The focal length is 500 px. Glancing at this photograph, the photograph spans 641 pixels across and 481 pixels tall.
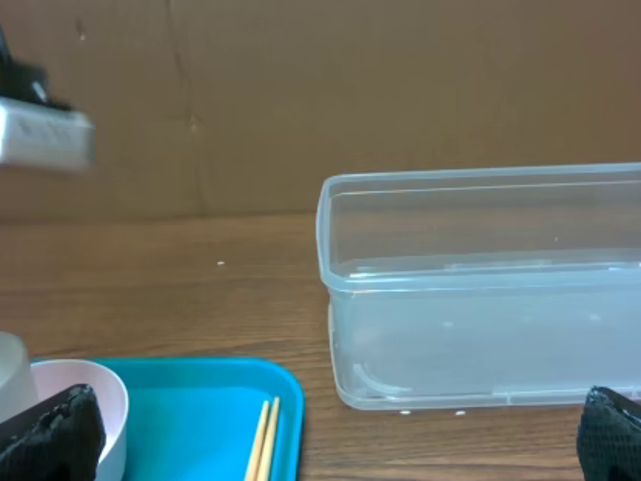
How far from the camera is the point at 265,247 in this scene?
562 millimetres

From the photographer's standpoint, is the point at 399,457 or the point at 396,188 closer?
the point at 399,457

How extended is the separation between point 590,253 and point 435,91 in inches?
9.58

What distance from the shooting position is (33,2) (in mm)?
527

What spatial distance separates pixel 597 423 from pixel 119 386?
276mm

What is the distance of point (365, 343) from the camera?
12.26 inches

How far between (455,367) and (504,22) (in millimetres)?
396

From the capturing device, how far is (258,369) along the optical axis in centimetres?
35.9

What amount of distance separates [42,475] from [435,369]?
274 mm

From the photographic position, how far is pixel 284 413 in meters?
0.33

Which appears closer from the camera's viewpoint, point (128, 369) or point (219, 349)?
point (128, 369)

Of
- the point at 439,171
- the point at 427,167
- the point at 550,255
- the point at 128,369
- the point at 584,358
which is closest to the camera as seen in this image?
the point at 584,358

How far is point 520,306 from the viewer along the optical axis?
0.954ft

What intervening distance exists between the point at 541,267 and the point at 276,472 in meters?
0.32

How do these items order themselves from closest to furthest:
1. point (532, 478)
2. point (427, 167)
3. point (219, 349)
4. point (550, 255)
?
point (532, 478) < point (219, 349) < point (550, 255) < point (427, 167)

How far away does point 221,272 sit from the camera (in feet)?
1.71

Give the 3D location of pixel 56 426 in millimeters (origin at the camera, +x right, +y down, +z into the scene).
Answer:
(-43, 30, 83)

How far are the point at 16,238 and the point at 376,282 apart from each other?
1.735ft

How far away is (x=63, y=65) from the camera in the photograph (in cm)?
55.9

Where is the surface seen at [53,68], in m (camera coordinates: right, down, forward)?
(-0.298, -0.192, 0.560)

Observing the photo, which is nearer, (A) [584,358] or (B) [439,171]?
(A) [584,358]

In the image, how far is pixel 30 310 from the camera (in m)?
0.48

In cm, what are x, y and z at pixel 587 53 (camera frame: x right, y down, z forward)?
(29.9, -20.9, 54.1)
